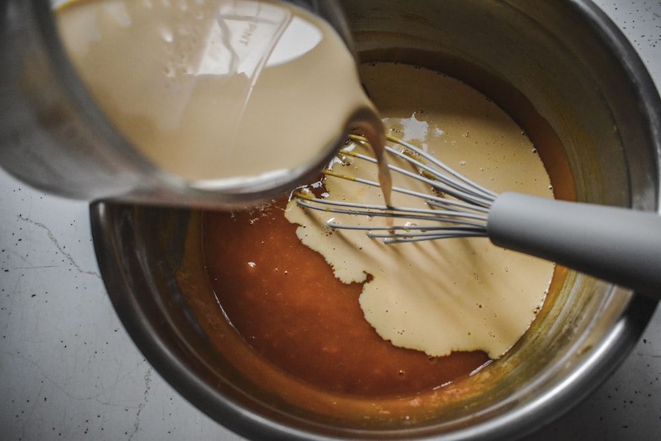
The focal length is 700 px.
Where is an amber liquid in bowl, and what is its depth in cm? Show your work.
Position in the image: (327, 307)
Endpoints: (234, 360), (565, 159)
Apparent size = sqrt((565 - 234)^2 + (360 - 159)^2) = 387 px
True size: about 17.5 cm
Depth = focal length * true size / apparent size = 700 * 17.5 / 387 = 31.7 cm
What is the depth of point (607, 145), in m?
0.29
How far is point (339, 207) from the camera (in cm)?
33.4
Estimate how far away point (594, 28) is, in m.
0.27
